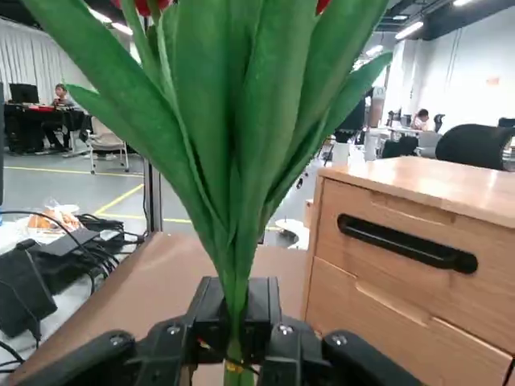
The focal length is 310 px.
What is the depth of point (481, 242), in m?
0.367
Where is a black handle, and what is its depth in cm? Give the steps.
Pixel: (406, 244)
Edges: (337, 223), (476, 267)
Size in the image = √((476 - 337)² + (267 - 223)²) = 146 px
True size ≈ 19.6 cm
Depth = focal length × true size / size in the image = 310 × 19.6 / 146 = 41.6 cm
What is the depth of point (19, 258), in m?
0.670
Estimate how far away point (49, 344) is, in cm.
54.1
